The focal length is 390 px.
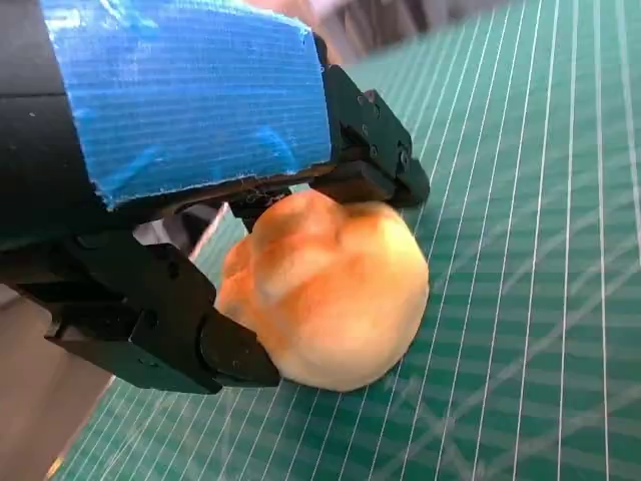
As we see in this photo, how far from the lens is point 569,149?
15.0 cm

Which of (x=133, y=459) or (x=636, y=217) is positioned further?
(x=133, y=459)

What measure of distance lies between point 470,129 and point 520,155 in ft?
0.121

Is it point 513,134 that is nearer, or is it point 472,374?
point 472,374

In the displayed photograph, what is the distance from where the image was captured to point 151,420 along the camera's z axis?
17.9cm

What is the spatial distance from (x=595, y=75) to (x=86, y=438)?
29.4 centimetres

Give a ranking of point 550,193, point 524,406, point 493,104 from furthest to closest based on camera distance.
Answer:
point 493,104 > point 550,193 > point 524,406

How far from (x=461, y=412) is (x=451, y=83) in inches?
7.41

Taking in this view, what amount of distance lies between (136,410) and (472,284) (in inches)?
6.53

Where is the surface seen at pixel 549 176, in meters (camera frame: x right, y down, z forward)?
(0.087, -0.025, 0.147)

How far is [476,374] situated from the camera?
0.115 m

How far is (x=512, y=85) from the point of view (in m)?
0.196

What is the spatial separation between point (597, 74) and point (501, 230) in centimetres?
9.1

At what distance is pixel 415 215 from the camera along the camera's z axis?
172 mm

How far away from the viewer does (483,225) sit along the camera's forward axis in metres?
0.149

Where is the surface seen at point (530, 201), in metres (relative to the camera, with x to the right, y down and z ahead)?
(0.078, -0.015, 0.144)

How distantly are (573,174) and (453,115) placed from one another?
0.268ft

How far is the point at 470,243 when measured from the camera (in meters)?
0.147

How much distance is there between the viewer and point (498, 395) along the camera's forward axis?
0.355ft

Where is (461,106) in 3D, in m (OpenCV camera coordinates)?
(0.076, -0.073, 0.208)

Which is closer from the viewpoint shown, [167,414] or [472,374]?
[472,374]

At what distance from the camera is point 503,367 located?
4.42 inches

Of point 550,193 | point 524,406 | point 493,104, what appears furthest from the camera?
point 493,104
